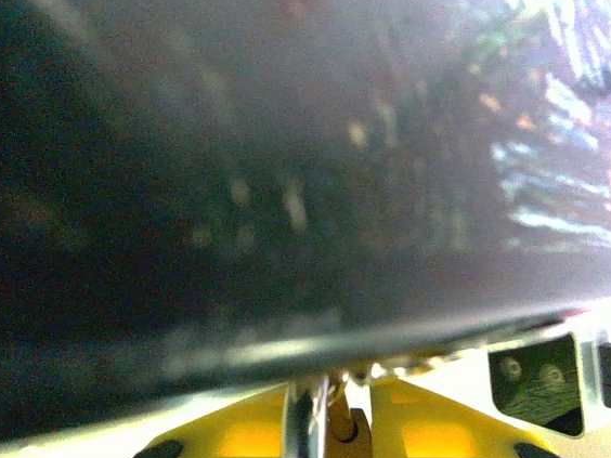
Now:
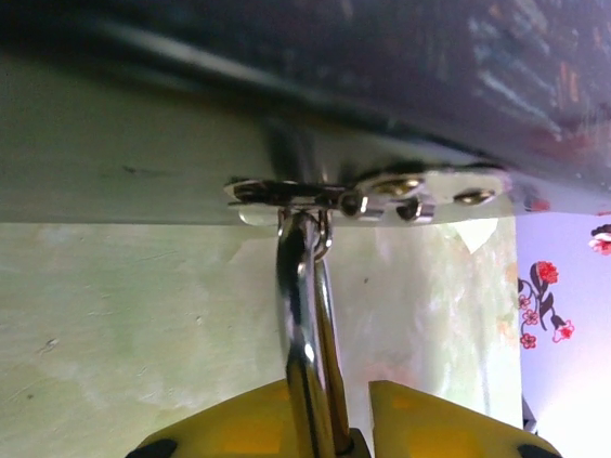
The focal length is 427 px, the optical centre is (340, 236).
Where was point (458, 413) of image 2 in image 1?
on the gripper
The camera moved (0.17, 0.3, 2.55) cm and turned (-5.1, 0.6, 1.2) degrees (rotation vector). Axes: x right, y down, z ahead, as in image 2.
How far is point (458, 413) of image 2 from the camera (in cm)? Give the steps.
Match in image 1: it moves with the camera, so can't triangulate
Depth ≈ 7.2 cm
